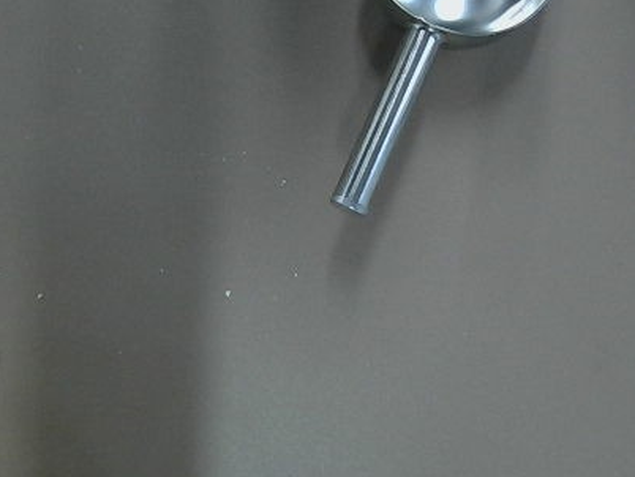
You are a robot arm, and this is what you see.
From the lens, pixel x=469, y=334 is about 39.5 centimetres away.
The estimated depth of pixel x=566, y=321 from the camera is 39.5 centimetres.
Taking depth into account, pixel x=566, y=321 and pixel x=348, y=291 are 12.1 centimetres apart.
The z-distance from the camera to pixel x=493, y=394 is 39.6 centimetres.
The distance between the lens and pixel x=321, y=26 is 39.0 centimetres.
The camera is separated from pixel x=454, y=157 by 39.2 centimetres.
The range from the camera to pixel x=348, y=291 is 39.4 centimetres.
The actual distance between pixel x=454, y=157 and pixel x=321, y=26 is close to 10.0 centimetres.
